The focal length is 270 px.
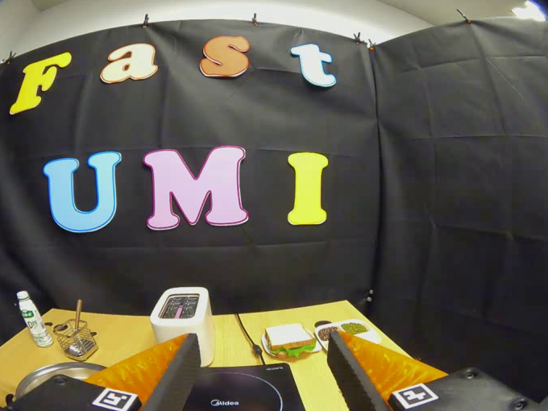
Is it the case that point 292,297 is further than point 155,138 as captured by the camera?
Yes

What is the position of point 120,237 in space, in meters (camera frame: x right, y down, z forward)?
(-0.535, 0.119, 0.784)

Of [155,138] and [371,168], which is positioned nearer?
[155,138]

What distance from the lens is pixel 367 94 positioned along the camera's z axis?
1064 millimetres

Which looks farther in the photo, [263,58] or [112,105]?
[263,58]

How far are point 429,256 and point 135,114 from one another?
4.091ft

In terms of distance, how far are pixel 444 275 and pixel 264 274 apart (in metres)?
0.69

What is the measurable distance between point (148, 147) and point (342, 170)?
0.75 m

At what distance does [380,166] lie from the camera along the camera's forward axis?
108.0 centimetres

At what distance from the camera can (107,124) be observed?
75.1 cm

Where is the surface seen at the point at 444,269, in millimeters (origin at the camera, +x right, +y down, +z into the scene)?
(642, 257, 787)

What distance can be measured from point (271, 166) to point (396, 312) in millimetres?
878

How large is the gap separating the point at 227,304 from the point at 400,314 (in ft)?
2.42

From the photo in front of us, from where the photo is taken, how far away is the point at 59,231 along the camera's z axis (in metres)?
0.70

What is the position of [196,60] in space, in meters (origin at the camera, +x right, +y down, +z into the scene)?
(-0.293, -0.656, 0.834)

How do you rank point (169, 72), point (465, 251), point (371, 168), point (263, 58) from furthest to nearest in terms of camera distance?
point (371, 168) → point (263, 58) → point (169, 72) → point (465, 251)

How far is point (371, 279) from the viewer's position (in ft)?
3.57

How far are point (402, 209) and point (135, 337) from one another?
1.10 m

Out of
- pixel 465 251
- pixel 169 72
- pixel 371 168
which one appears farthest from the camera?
pixel 371 168

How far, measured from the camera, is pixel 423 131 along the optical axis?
0.88 meters

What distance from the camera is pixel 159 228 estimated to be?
82.4 cm

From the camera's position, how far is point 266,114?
0.92 meters

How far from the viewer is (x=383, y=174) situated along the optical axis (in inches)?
42.06
